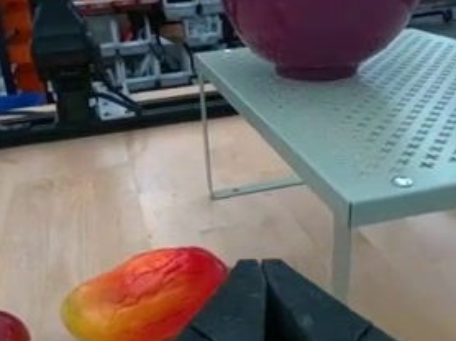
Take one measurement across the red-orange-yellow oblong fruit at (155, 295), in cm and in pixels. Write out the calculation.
Real span ~ 11.5 cm
Edge pixels: (77, 338), (221, 260)
Apparent span = sqrt((221 - 77)**2 + (338 - 260)**2) = 164 px
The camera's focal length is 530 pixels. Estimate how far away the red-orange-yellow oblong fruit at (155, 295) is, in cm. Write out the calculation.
Depth = focal length * real span / apparent span = 530 * 11.5 / 164 = 37.2 cm
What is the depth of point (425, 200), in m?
0.23
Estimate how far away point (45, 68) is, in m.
0.72
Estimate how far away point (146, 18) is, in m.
2.37
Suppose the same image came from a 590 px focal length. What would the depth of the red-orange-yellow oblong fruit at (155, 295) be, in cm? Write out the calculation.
Depth = focal length * real span / apparent span = 590 * 11.5 / 164 = 41.4 cm
